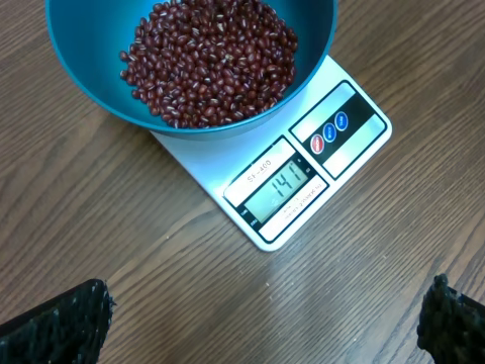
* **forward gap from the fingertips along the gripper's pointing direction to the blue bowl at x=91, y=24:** 167 millimetres
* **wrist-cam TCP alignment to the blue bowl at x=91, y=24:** left: 118 millimetres, then up: 72 millimetres
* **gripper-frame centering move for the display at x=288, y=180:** right: 14 millimetres, then down: 40 millimetres
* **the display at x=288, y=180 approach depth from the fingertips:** 164 millimetres
